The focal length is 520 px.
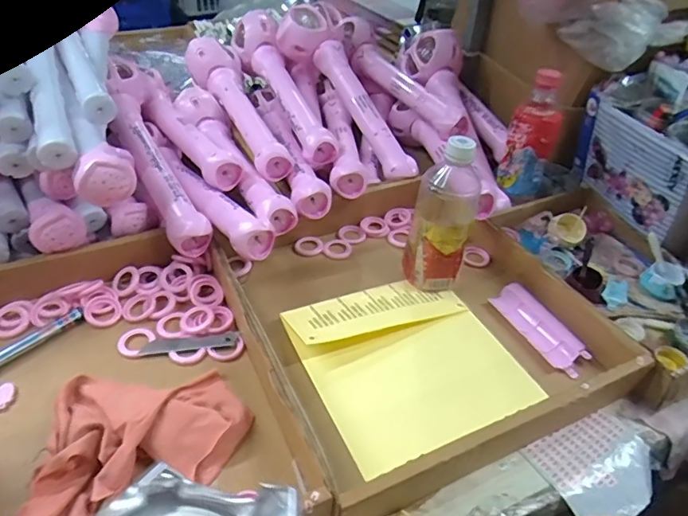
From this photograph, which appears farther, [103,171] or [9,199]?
[9,199]

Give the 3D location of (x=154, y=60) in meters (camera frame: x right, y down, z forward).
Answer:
(-0.372, -0.388, 1.012)

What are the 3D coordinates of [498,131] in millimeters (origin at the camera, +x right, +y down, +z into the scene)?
(229, -187, 767)

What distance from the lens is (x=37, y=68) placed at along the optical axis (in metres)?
0.55

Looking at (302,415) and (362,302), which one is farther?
(362,302)

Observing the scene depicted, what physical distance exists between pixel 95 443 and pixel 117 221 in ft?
0.89

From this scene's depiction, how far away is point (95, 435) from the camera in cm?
42.7

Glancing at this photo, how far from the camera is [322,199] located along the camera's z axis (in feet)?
2.09

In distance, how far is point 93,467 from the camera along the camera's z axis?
1.390 ft

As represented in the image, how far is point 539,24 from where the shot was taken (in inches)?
27.24

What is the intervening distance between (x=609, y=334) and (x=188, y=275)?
0.47 m

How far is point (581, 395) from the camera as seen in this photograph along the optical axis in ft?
1.53

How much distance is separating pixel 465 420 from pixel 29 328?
1.521 ft

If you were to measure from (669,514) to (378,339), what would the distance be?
636 millimetres

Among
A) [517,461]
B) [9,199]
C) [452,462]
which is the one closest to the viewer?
[452,462]

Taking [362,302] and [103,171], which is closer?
[103,171]

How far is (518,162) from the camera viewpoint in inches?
27.29

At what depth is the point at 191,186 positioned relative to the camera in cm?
63.0

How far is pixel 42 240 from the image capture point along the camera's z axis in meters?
0.55

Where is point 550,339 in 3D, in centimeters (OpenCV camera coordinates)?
(22.8, 9.0, 56.9)

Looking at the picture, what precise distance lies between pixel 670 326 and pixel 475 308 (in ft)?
0.74

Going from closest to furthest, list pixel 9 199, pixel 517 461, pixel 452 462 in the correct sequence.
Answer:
1. pixel 452 462
2. pixel 517 461
3. pixel 9 199

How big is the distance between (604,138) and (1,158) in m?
0.71
